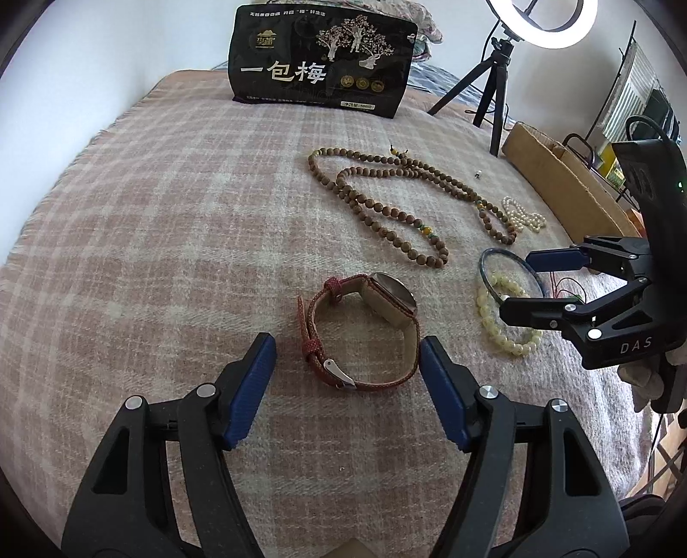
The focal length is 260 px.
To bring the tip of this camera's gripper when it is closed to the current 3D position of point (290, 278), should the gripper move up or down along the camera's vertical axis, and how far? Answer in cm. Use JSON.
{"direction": "up", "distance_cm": 3.0}

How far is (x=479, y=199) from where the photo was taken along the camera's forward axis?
0.707 ft

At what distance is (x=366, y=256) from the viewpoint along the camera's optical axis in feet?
0.531

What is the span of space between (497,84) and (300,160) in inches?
13.58

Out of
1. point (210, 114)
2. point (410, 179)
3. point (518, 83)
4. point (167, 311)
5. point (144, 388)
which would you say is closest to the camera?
point (144, 388)

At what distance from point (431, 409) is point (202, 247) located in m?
0.156

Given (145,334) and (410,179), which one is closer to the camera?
(145,334)

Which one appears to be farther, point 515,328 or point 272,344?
point 515,328

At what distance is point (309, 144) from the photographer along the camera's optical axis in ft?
0.756

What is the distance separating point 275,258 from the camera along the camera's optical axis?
0.488 feet

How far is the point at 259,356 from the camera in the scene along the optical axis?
9.5 cm

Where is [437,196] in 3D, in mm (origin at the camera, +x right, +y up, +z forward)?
(83, 65, 218)

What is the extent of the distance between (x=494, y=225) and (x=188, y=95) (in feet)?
1.496

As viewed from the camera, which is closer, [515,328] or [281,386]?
[281,386]

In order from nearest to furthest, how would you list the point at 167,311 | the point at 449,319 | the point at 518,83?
the point at 167,311 → the point at 449,319 → the point at 518,83

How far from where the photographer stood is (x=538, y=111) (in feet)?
4.395

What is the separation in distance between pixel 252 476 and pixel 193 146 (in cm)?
26.3

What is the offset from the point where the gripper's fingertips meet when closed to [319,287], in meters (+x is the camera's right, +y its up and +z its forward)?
(-0.013, 0.026, 0.013)

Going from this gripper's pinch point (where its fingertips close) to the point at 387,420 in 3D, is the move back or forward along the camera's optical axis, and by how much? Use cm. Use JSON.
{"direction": "back", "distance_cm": 2.1}

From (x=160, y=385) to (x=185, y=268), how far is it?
0.223 ft

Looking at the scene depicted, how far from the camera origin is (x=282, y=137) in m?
0.232

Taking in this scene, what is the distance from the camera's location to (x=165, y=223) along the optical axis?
147 millimetres

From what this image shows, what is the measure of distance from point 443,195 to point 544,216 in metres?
0.159

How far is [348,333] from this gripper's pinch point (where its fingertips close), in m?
0.004

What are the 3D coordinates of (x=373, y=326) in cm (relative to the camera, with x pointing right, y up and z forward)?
(1.6, -2.9, 13.7)

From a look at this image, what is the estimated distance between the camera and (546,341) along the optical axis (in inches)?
5.81

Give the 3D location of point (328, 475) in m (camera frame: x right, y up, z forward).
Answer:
(-0.007, -0.090, 0.090)
